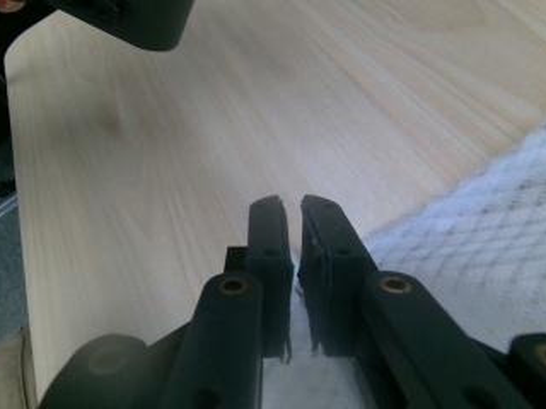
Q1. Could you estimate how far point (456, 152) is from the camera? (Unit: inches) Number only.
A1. 5.8

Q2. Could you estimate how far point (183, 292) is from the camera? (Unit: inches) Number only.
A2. 6.2

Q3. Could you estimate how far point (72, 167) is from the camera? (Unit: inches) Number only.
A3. 8.3

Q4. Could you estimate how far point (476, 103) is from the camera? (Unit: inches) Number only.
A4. 6.1

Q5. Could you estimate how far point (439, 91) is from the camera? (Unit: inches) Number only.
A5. 6.4

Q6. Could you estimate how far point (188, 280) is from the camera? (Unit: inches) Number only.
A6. 6.2

